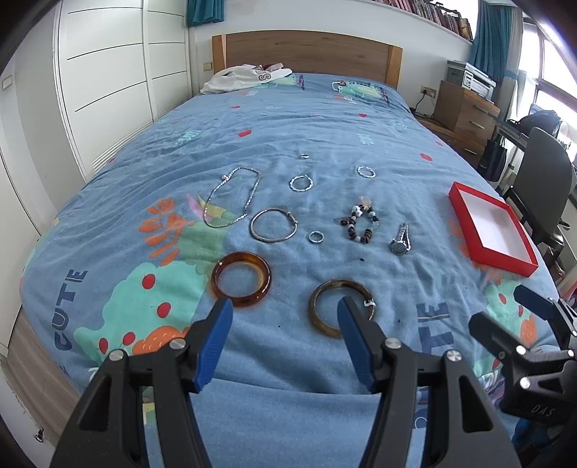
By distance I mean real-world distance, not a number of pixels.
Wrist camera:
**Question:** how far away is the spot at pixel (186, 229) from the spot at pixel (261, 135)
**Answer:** Roughly 13.9 inches.

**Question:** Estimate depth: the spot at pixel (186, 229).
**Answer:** Roughly 12.4 inches.

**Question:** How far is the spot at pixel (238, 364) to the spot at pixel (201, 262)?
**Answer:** Roughly 5.6 inches.

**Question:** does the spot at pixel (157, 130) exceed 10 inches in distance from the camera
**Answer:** Yes.

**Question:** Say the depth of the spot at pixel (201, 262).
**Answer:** Roughly 11.0 inches.

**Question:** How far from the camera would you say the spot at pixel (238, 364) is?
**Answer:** Roughly 7.6 inches.

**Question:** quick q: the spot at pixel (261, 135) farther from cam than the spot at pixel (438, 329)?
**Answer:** Yes.

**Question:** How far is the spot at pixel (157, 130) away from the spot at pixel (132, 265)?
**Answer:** Roughly 26.2 inches.

